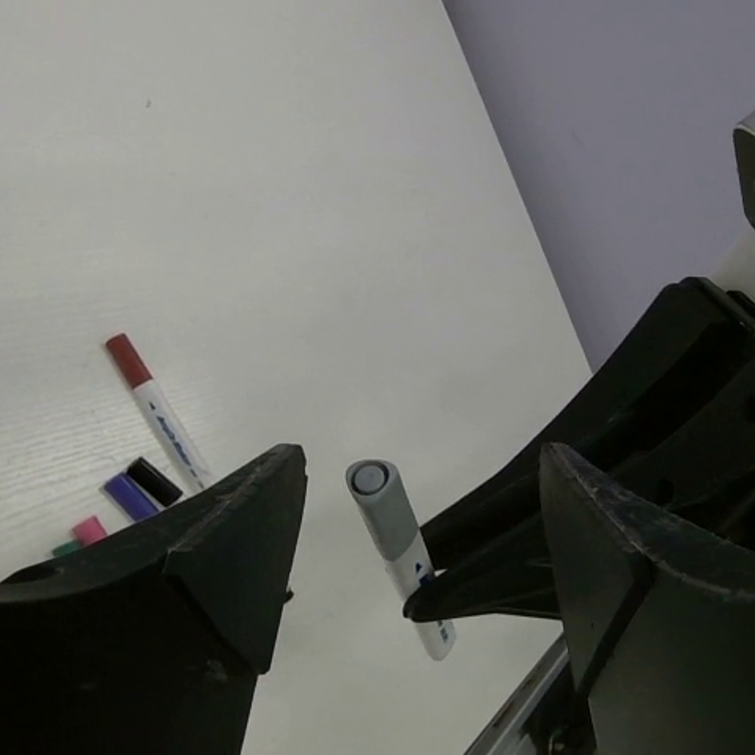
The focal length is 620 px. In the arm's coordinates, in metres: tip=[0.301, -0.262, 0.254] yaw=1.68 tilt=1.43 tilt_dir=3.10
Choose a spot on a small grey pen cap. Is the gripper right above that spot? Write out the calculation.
Small grey pen cap: pixel (375, 488)
Going straight down, the gripper lands at: (86, 579)
Offset right in the picture: about -0.009 m (measured parallel to the ground, though from here the point appears right of the landing spot)
Offset up in the picture: about -0.009 m (measured parallel to the ground, though from here the point appears above the landing spot)
Picture right, in the arm's axes = (cos(yaw), sin(yaw)) = (cos(1.68), sin(1.68)) = (-0.109, 0.994)
Picture up, in the arm's axes = (-sin(yaw), cos(yaw)) = (-0.994, -0.109)
Move = offset right * picture right + offset up * picture up = -0.009 * (-0.109, 0.994) + (-0.009) * (-0.994, -0.109) = (0.010, -0.008) m
New position = tip + move = (0.301, -0.262) + (0.010, -0.008) = (0.311, -0.270) m
Distance to move = sqrt(0.010^2 + (-0.008)^2) = 0.013 m
Lined up (within 0.02 m)? 0.013 < 0.02, so yes
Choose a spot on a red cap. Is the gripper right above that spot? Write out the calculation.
Red cap: pixel (120, 346)
Going straight down, the gripper lands at: (86, 579)
Offset right in the picture: about -0.016 m (measured parallel to the ground, though from here the point appears right of the landing spot)
Offset up in the picture: about 0.123 m
Picture right, in the arm's axes = (cos(yaw), sin(yaw)) = (cos(1.68), sin(1.68)) = (-0.109, 0.994)
Picture up, in the arm's axes = (-sin(yaw), cos(yaw)) = (-0.994, -0.109)
Move = offset right * picture right + offset up * picture up = -0.016 * (-0.109, 0.994) + 0.123 * (-0.994, -0.109) = (-0.121, -0.029) m
New position = tip + move = (0.301, -0.262) + (-0.121, -0.029) = (0.180, -0.291) m
Distance to move = sqrt((-0.121)^2 + (-0.029)^2) = 0.124 m
Lined up (within 0.02 m)? 0.124 >= 0.02, so no
